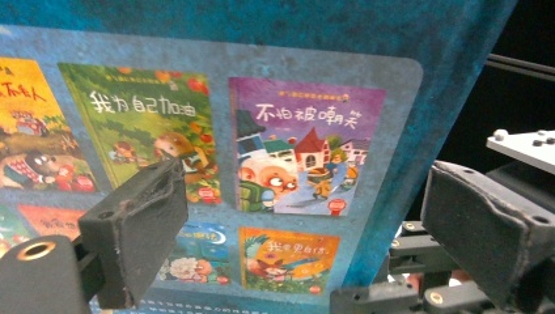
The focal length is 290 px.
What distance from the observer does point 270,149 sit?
9.7 centimetres

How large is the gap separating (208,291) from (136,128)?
101 mm

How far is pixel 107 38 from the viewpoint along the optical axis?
6.7 cm

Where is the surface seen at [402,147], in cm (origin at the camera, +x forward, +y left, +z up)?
(8.3, -3.6, 0.3)

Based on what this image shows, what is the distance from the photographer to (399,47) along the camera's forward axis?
0.213 feet

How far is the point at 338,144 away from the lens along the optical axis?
0.095 m

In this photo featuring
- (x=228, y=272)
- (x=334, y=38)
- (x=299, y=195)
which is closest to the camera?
(x=334, y=38)

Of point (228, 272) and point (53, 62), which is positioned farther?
point (228, 272)

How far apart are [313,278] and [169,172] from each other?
89 millimetres

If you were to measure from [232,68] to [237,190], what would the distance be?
0.166 feet

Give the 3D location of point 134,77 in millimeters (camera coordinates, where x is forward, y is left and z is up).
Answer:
(73, 37, 21)

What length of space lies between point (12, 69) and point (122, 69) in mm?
30

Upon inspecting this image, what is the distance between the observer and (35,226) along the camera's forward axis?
0.115 meters

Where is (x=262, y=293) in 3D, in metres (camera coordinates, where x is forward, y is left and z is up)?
(0.145, 0.008, -0.070)

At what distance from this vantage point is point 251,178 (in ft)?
0.341

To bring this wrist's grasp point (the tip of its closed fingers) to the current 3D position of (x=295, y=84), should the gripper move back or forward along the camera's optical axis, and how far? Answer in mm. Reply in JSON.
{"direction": "back", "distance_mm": 33}

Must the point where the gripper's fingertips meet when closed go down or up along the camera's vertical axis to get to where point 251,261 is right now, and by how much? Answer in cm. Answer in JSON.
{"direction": "down", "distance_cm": 4.0}

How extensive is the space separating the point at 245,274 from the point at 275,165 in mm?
66

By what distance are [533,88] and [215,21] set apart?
1257 mm

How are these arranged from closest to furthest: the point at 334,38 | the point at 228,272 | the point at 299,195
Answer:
the point at 334,38 < the point at 299,195 < the point at 228,272

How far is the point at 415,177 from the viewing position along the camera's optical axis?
8.4 centimetres

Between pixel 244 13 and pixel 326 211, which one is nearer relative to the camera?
pixel 244 13

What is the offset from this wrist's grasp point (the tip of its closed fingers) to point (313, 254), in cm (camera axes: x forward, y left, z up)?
(1.2, -0.6, -3.5)

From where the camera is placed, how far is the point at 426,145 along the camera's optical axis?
8.1 cm

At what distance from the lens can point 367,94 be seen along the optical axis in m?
0.072

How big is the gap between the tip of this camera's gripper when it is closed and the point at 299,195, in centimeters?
0.9

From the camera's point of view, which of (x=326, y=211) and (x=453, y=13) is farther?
(x=326, y=211)
